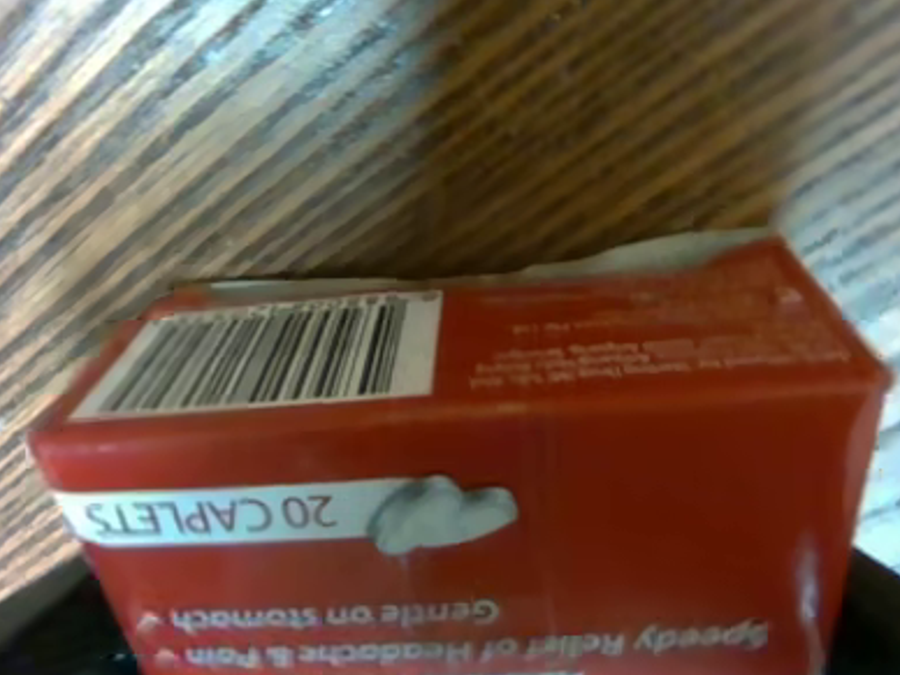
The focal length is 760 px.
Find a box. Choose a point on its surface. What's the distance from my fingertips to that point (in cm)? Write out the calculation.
Where the fingertips would meet: pixel (462, 565), depth ≈ 9.5 cm
Box: pixel (472, 453), depth ≈ 6.0 cm
Forward = object depth - fingertip depth = 6.0 - 9.5 = -3.5 cm
Right of the fingertips ≈ 0.1 cm
Down from the fingertips ≈ -2.2 cm
Total distance = √(forward² + right² + down²) = √((-3.5)² + 0.1² + (-2.2)²) = 4.1 cm
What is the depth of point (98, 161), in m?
0.08
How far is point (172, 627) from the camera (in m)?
0.07
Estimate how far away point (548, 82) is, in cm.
7.6
